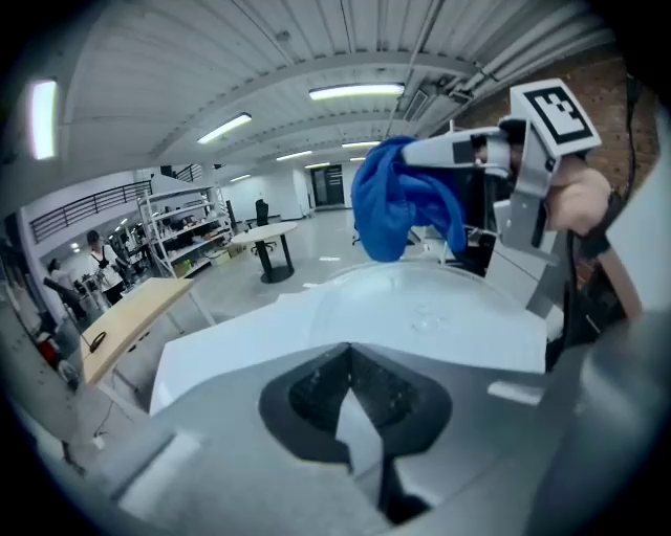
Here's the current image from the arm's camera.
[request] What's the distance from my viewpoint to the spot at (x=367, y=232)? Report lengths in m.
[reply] ~0.177 m
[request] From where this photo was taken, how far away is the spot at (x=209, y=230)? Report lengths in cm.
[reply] ~330.6 cm
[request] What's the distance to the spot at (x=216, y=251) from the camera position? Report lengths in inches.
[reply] ~126.2 in
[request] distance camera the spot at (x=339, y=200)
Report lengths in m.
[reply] ~5.305 m
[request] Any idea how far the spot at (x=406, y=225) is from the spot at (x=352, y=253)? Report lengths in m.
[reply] ~2.738 m
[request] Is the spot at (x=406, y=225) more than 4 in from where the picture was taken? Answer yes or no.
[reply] yes
